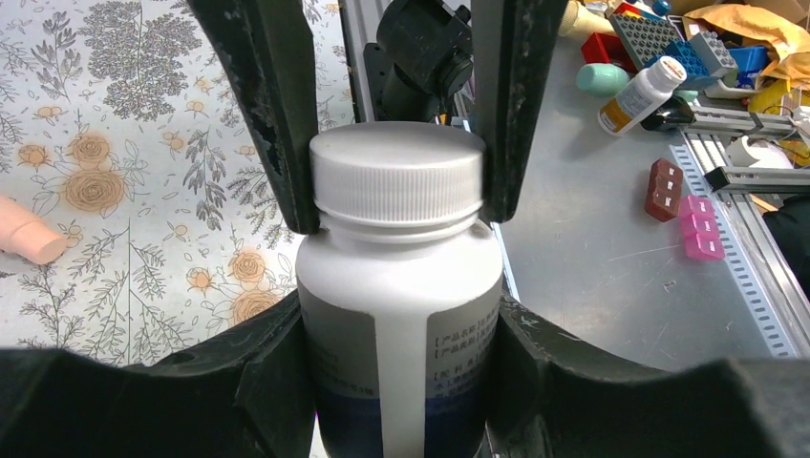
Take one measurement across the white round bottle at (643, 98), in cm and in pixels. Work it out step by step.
Actual size ≈ 4.8 cm
Edge pixels: (629, 83), (654, 110)
Size in pixels = √((654 − 629)² + (110 − 83)²) = 37 px
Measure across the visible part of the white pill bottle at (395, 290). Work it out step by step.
Actual size ≈ 4.5 cm
Edge pixels: (299, 290), (500, 290)
Size in pixels = 500 − 299 = 201 px
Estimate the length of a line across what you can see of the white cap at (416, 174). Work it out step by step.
Actual size ≈ 3.4 cm
Edge pixels: (312, 174), (481, 174)
Size in pixels = 481 − 312 = 169 px
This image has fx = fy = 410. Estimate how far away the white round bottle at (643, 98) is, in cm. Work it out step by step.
Distance = focal length × actual size ÷ size in pixels = 410 × 4.8 ÷ 37 = 53.2 cm
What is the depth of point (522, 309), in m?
0.11
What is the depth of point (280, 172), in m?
0.08
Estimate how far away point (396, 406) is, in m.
0.09
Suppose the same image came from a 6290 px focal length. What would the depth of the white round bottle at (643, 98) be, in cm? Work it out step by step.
Distance = focal length × actual size ÷ size in pixels = 6290 × 4.8 ÷ 37 = 816.0 cm
